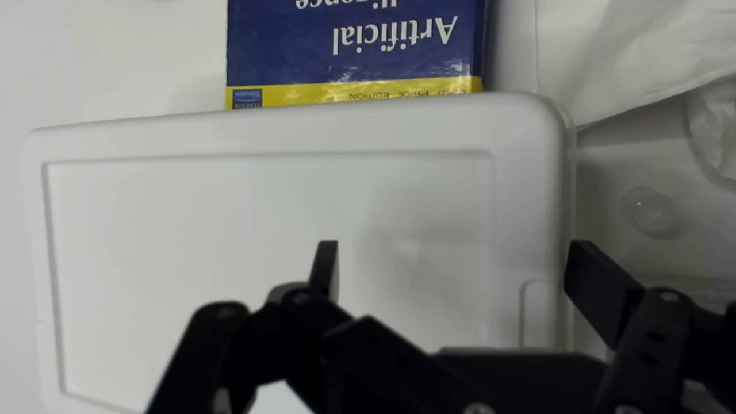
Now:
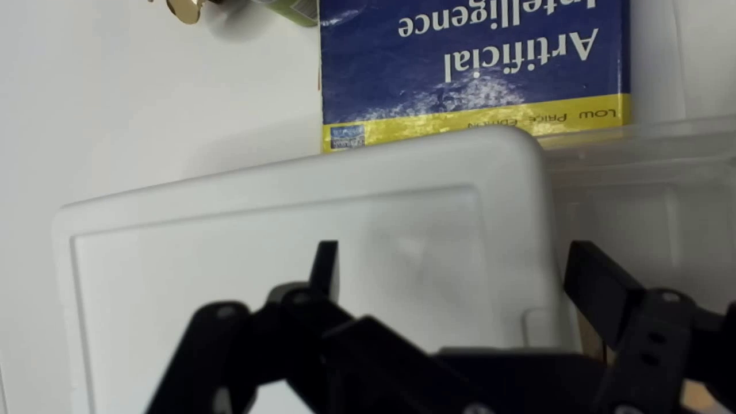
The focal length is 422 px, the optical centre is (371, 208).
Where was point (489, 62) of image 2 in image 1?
[369, 39]
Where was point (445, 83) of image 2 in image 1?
[332, 55]
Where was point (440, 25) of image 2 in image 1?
[331, 1]
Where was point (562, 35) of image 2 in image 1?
[429, 20]
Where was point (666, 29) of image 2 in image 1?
[527, 21]
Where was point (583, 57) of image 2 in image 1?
[444, 41]
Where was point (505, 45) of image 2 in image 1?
[384, 24]
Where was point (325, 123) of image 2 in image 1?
[229, 85]
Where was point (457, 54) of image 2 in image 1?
[344, 29]
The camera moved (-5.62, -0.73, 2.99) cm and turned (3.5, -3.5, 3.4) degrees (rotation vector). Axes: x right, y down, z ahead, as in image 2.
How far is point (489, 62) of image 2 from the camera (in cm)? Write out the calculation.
Same point in image 1: (369, 39)
Lens distortion: small
Corrected for the turn = (369, 39) rotated by (-3.5, 3.5, -3.4) degrees = (385, 68)
Parallax in x = 385 - 489 = -104 px
Pixels from centre = 385 - 371 = 14 px
Depth = (focal length * move right - pixels from centre * move ahead) / parallax = (422 * (-5.62) - 14 * 2.99) / (-104) = (-2371.64 - 41.86) / (-104) = -2413.5 / (-104) = 23.2 cm
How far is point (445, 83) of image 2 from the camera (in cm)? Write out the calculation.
Same point in image 1: (332, 55)
Lens distortion: small
Corrected for the turn = (332, 55) rotated by (-3.5, 3.5, -3.4) degrees = (350, 86)
Parallax in x = 350 - 445 = -95 px
Pixels from centre = 350 - 371 = -21 px
Depth = (focal length * move right - pixels from centre * move ahead) / parallax = (422 * (-5.62) - (-21) * 2.99) / (-95) = (-2371.64 - (-62.79)) / (-95) = -2308.85 / (-95) = 24.3 cm
